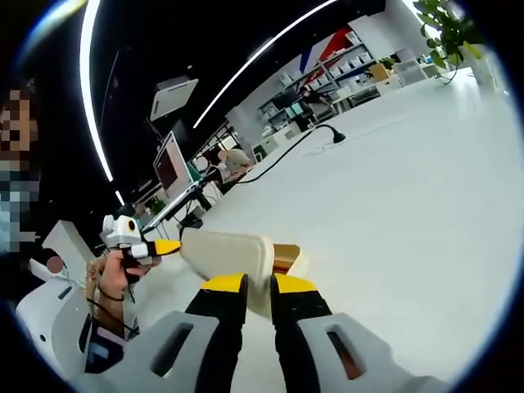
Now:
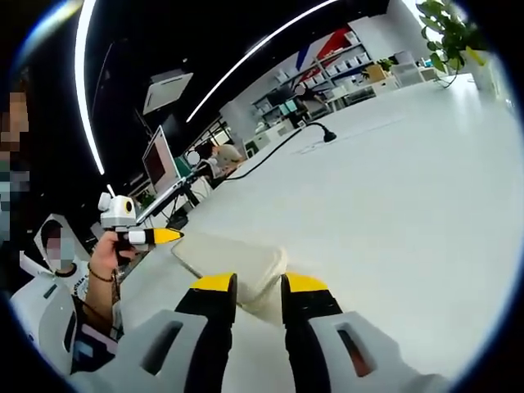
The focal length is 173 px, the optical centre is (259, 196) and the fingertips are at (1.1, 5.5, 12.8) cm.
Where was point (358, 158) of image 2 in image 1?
[367, 157]
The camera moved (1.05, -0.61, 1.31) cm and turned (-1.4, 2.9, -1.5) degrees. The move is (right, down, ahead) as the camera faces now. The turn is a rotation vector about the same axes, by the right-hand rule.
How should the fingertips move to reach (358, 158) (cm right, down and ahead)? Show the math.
Match in image 1: (367, 157)
Lens distortion: too large to triangulate
Depth ≈ 24.6 cm
Right of the camera ≈ 16.1 cm
Down from the camera ≈ -6.2 cm
Offset = (right, down, depth) − fingertips = (16.1, -6.2, 24.6) − (1.1, 5.5, 12.8) = (15.0, -11.7, 11.8) cm
If I closed now, would that point be between the fingertips? no
